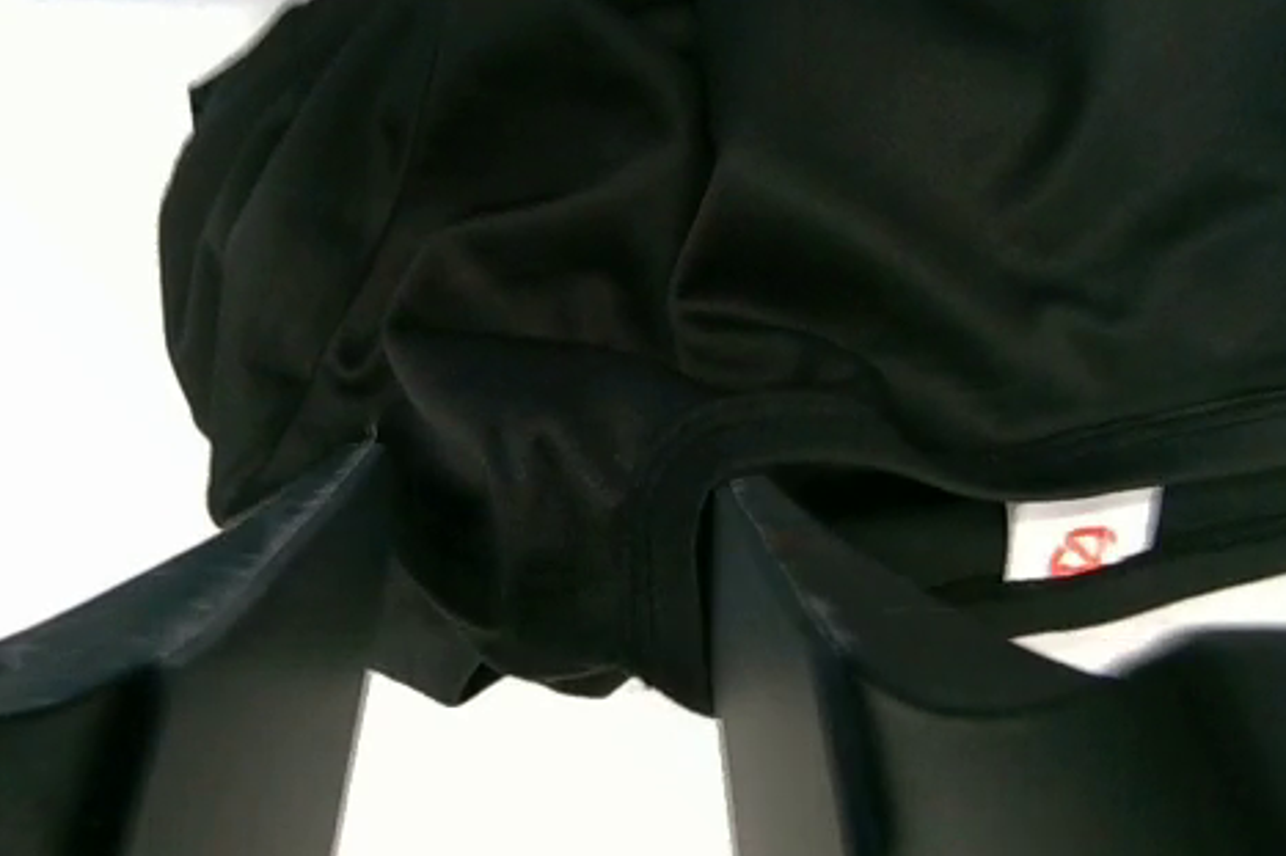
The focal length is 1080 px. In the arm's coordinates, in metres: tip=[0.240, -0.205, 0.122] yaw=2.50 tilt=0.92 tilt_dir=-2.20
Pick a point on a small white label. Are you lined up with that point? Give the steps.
Small white label: at (1075, 538)
Spot straight below the gripper: (551, 457)
Gap right in the image ≈ 0.102 m
Gap up in the image ≈ -0.018 m
Image right, in the arm's axes = (cos(yaw), sin(yaw)) = (cos(2.50), sin(2.50)) = (-0.801, 0.598)
Image up, in the arm's axes = (-sin(yaw), cos(yaw)) = (-0.598, -0.801)
Move = gap right × image right + gap up × image up = 0.102 × (-0.801, 0.598) + (-0.018) × (-0.598, -0.801) = (-0.071, 0.075) m
Goal = tip + move = (0.240, -0.205) + (-0.071, 0.075) = (0.169, -0.130) m
Distance to move = √((-0.071)² + 0.075²) = 0.103 m
Lined up (within 0.02 m)? 0.103 ≥ 0.02, so no
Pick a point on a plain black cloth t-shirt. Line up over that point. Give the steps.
Plain black cloth t-shirt: at (1050, 180)
Spot straight below the gripper: (551, 457)
Gap right in the image ≈ 0.092 m
Gap up in the image ≈ 0.050 m
Image right, in the arm's axes = (cos(yaw), sin(yaw)) = (cos(2.50), sin(2.50)) = (-0.801, 0.598)
Image up, in the arm's axes = (-sin(yaw), cos(yaw)) = (-0.598, -0.801)
Move = gap right × image right + gap up × image up = 0.092 × (-0.801, 0.598) + 0.050 × (-0.598, -0.801) = (-0.104, 0.015) m
Goal = tip + move = (0.240, -0.205) + (-0.104, 0.015) = (0.136, -0.190) m
Distance to move = √((-0.104)² + 0.015²) = 0.105 m
Lined up to begin with (within 0.02 m)? 0.105 ≥ 0.02, so no
